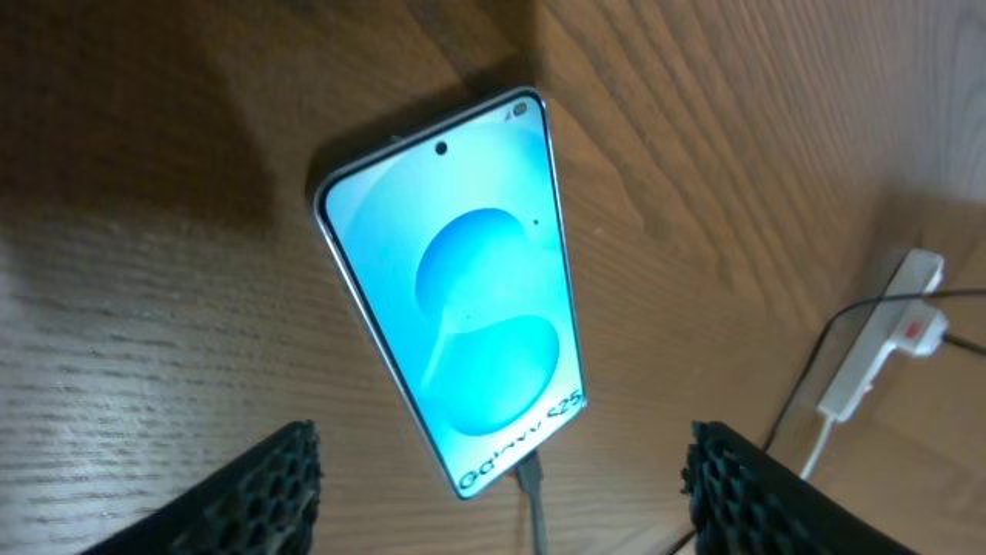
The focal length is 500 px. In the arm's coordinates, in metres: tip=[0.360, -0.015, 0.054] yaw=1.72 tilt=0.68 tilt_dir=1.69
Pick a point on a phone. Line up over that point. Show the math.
Phone: at (439, 210)
Going straight down, the gripper lands at: (349, 314)
Offset right in the image ≈ 0.025 m
Offset up in the image ≈ 0.028 m
Image right, in the arm's axes = (cos(yaw), sin(yaw)) = (cos(1.72), sin(1.72)) = (-0.149, 0.989)
Image up, in the arm's axes = (-sin(yaw), cos(yaw)) = (-0.989, -0.149)
Move = offset right × image right + offset up × image up = 0.025 × (-0.149, 0.989) + 0.028 × (-0.989, -0.149) = (-0.031, 0.021) m
Target = tip + move = (0.360, -0.015) + (-0.031, 0.021) = (0.329, 0.006) m
Distance to move = √((-0.031)² + 0.021²) = 0.037 m
Lined up to begin with (within 0.02 m)? 0.037 ≥ 0.02, so no
